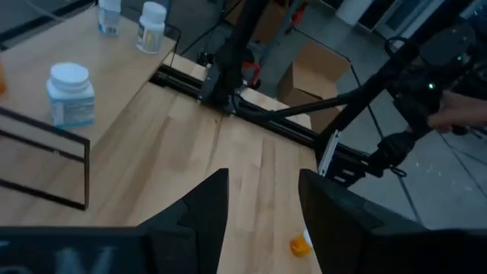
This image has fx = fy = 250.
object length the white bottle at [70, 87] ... 8.6 centimeters.
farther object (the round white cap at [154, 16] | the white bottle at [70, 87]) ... The round white cap.
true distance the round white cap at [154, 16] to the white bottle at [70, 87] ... 26.9 centimeters.
